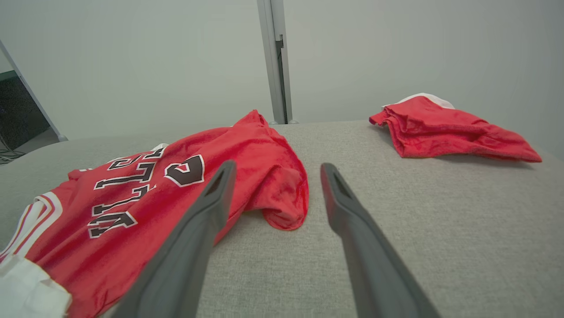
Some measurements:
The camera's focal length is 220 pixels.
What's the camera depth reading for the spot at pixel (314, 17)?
Around 55.1 centimetres
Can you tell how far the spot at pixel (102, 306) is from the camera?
Around 16.0 centimetres
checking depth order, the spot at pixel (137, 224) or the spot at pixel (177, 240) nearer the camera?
The spot at pixel (177, 240)
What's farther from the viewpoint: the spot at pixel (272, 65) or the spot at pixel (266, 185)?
The spot at pixel (272, 65)
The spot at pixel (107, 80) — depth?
Around 73.2 centimetres
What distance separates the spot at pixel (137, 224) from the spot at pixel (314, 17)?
Around 59.1 centimetres
